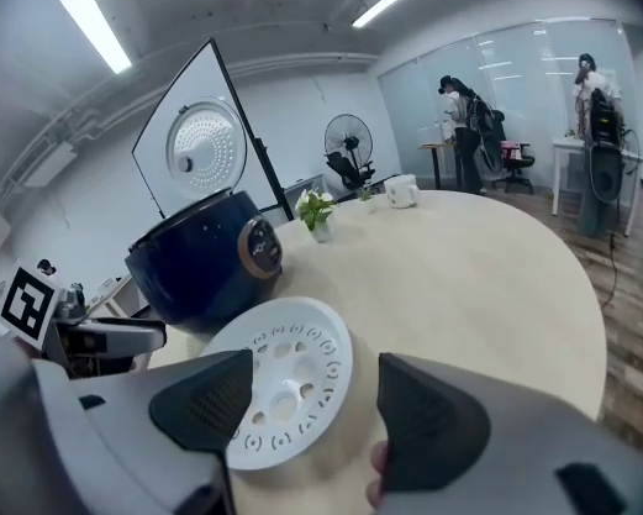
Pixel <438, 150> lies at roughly 299cm from the camera.
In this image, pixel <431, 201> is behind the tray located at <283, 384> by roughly 33cm.
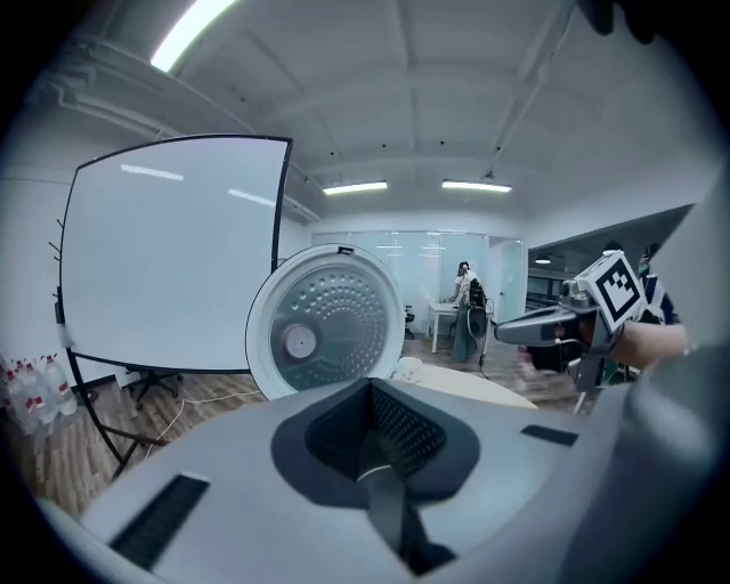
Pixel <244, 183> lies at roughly 45cm from the camera.
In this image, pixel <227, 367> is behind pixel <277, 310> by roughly 30cm.
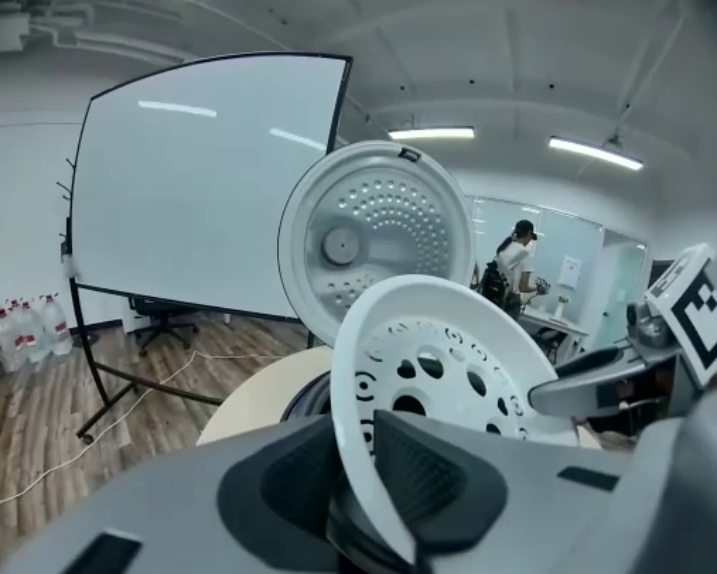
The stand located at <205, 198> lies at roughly 55cm from the camera.
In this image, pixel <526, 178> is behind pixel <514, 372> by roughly 272cm.
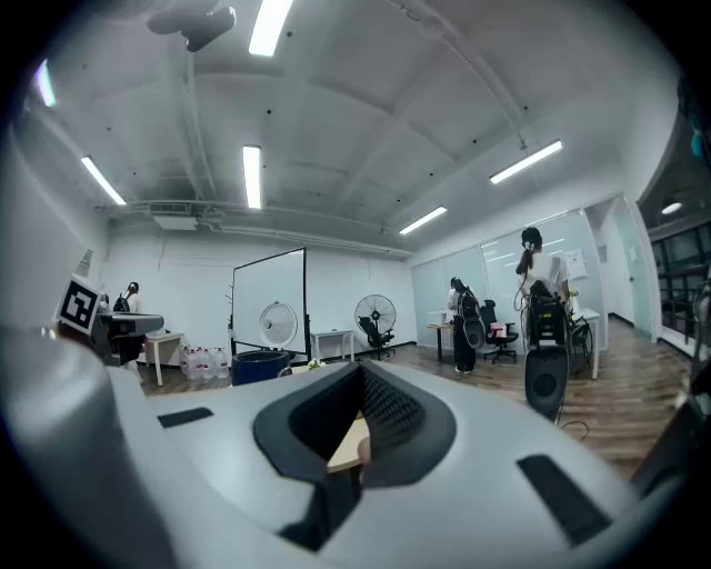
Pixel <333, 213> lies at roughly 428cm from the camera.
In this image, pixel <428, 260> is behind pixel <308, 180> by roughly 146cm.
